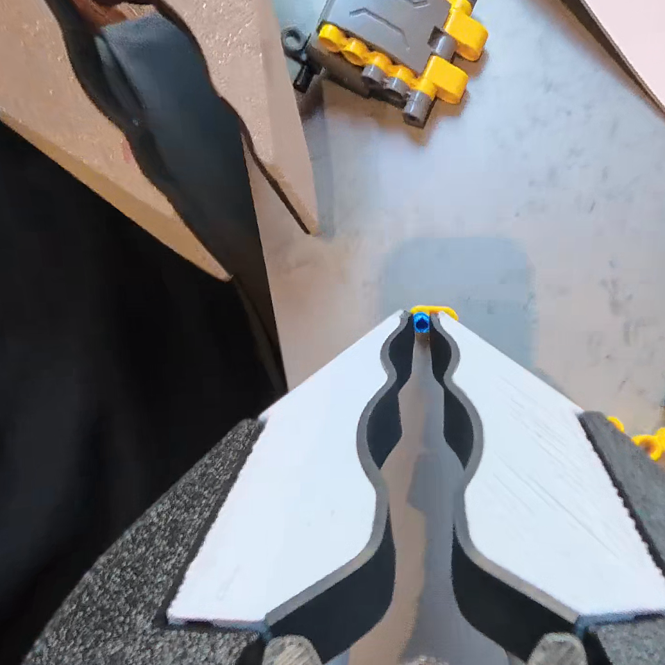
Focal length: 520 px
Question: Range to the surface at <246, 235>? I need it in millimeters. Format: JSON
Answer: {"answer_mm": 204}

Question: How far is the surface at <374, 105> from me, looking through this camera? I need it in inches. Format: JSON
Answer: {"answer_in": 7.3}

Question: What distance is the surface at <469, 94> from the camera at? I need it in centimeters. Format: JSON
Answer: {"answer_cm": 17.4}

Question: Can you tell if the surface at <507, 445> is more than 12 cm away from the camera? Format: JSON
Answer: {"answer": false}

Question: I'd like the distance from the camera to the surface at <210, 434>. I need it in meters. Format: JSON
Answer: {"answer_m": 0.235}

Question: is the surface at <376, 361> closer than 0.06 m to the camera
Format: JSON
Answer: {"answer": false}

